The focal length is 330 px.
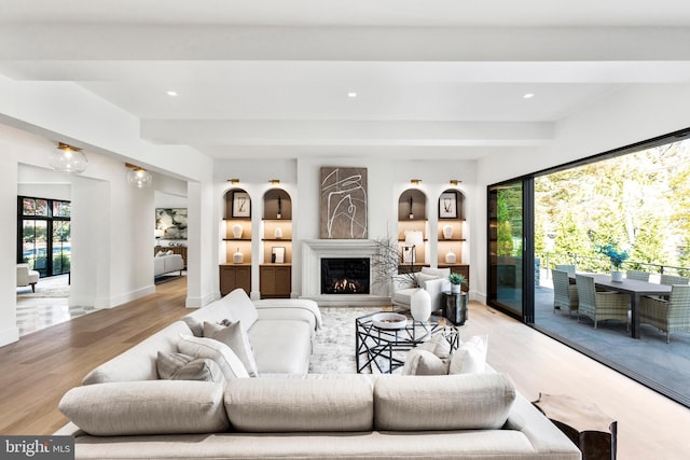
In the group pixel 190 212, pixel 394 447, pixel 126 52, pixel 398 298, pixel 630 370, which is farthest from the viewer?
pixel 190 212

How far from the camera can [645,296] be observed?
4234 millimetres

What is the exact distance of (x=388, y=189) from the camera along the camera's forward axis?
638 centimetres

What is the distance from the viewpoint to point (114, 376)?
154 cm

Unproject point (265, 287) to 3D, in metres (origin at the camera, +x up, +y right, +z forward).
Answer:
(-1.15, -1.59, 6.57)

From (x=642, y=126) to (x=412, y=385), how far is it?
3.36 metres

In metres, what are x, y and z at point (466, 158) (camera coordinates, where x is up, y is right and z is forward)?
(1.41, 2.41, 6.49)

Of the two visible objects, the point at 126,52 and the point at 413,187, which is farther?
the point at 413,187

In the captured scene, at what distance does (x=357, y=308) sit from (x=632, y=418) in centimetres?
402

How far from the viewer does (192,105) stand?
12.0 ft

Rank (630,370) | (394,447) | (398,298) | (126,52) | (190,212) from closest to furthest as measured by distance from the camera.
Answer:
(394,447) < (126,52) < (630,370) < (398,298) < (190,212)

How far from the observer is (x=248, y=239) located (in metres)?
6.90

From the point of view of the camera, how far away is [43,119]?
2.87 metres

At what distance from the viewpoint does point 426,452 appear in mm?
1239

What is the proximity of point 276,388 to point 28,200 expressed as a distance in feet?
36.7

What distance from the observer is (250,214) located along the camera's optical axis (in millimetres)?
6863

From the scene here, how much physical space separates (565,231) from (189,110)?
9.21m

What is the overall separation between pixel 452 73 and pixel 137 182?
14.3 ft

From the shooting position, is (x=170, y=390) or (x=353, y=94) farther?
(x=353, y=94)

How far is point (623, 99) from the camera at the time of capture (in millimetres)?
3230

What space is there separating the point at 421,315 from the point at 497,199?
3451 mm

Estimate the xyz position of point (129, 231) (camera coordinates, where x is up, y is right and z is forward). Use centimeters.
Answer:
(-2, -418, 635)

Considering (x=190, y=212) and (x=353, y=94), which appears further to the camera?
(x=190, y=212)
